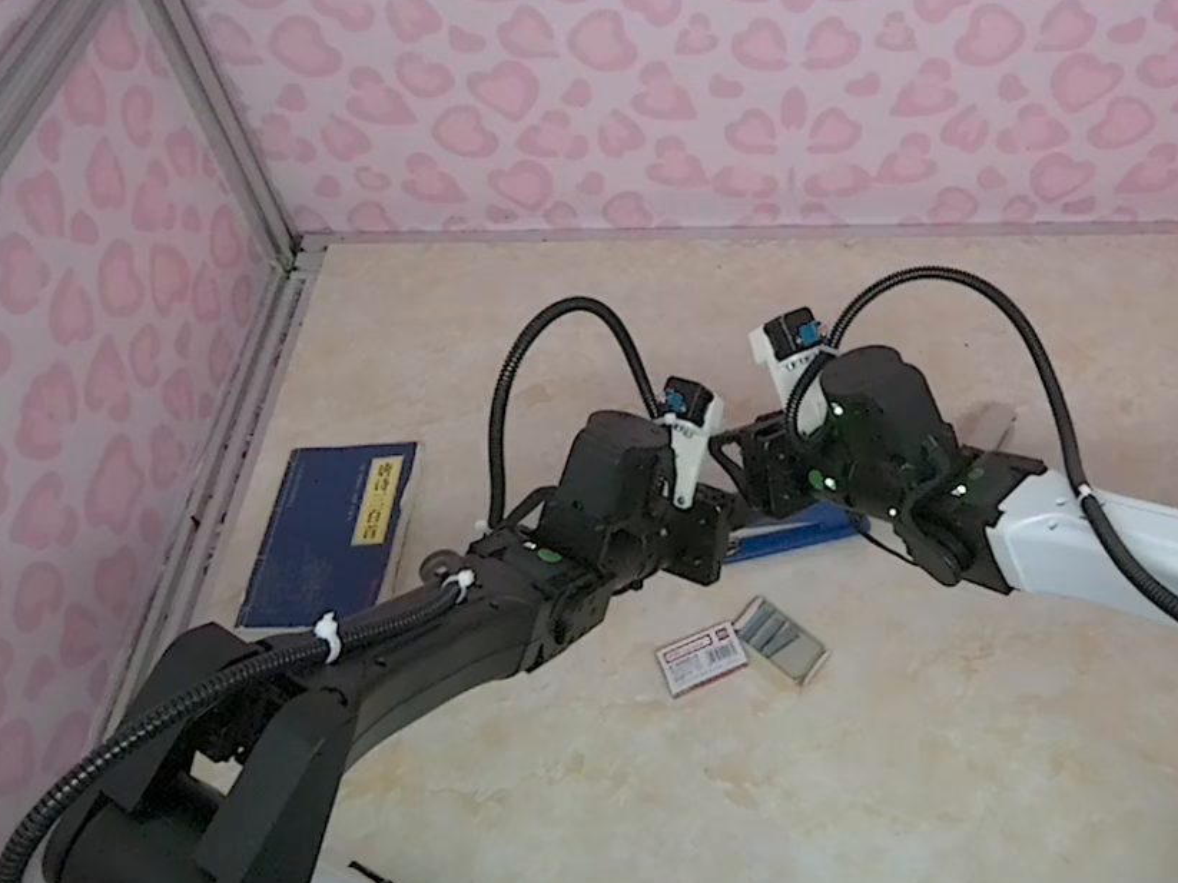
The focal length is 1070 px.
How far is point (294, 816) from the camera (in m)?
0.442
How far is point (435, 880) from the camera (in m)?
0.807
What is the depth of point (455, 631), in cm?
56.1
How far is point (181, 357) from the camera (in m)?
1.070
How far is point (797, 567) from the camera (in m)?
0.966
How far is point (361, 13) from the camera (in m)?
1.041
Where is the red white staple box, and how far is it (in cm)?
(690, 663), 89.9 cm
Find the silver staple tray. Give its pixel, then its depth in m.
(762, 623), 0.927 m
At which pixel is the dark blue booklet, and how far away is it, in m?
(329, 535), 0.974 m
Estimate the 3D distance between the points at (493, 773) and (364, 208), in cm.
65.9
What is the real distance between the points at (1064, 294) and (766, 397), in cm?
36.2
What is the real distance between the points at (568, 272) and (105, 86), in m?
0.473
